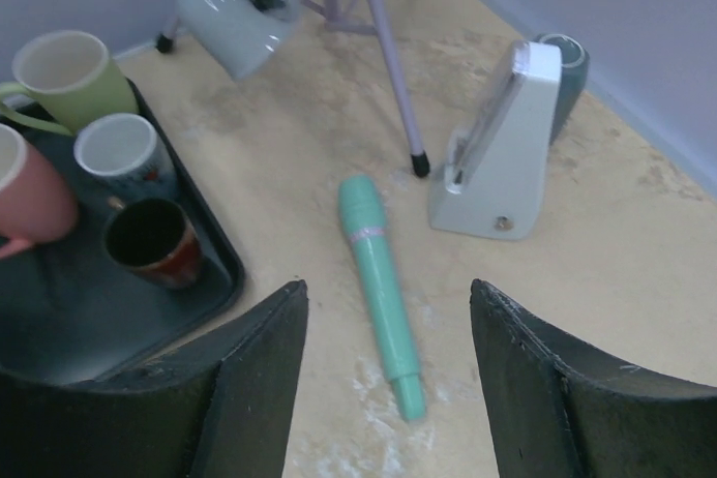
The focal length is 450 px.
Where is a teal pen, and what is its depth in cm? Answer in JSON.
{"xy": [360, 208], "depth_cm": 43.7}
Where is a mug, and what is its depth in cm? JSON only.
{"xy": [7, 192], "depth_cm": 37.0}
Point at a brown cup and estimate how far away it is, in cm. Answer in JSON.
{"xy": [150, 239], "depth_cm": 40.8}
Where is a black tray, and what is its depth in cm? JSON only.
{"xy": [53, 315], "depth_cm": 41.9}
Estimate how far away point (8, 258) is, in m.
0.444
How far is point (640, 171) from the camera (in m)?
0.526
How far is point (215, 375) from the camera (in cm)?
7.2
